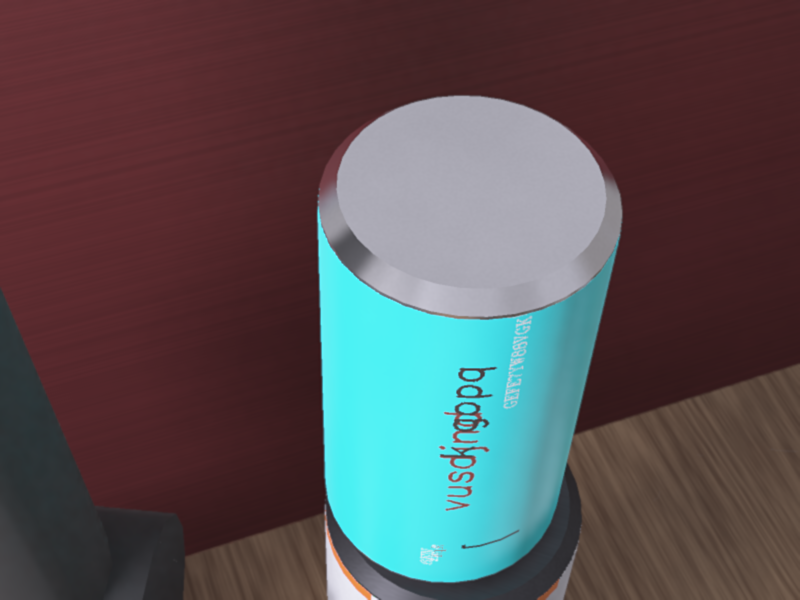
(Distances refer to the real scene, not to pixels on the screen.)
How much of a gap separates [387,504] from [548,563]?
0.194 ft

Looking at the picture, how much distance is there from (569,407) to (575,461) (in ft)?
1.252

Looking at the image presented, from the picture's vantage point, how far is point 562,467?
337mm

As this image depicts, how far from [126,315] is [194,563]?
13.8 cm

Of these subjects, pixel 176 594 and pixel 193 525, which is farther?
pixel 193 525

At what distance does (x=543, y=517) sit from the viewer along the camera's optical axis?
346 millimetres

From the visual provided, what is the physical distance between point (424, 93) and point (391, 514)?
354 millimetres

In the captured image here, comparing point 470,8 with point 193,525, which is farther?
point 193,525

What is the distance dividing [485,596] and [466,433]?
7.7cm

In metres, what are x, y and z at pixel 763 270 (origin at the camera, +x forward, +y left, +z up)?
(0.888, -0.250, 0.020)

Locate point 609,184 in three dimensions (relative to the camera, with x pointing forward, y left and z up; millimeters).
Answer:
(282, -46, 25)

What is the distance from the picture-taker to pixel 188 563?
63.6cm

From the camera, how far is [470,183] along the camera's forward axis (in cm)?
27.9

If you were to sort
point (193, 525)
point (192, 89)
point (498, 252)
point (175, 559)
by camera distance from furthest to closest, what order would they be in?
point (193, 525), point (192, 89), point (175, 559), point (498, 252)

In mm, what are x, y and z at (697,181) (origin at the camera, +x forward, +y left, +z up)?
(783, -180, 72)

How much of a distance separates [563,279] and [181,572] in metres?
0.281

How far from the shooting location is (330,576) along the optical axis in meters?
0.386

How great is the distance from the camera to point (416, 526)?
327mm

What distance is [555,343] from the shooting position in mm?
276

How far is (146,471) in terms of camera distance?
2.618 ft

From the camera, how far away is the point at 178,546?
48.4cm

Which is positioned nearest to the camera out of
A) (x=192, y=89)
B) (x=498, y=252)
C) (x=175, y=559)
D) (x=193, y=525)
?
(x=498, y=252)
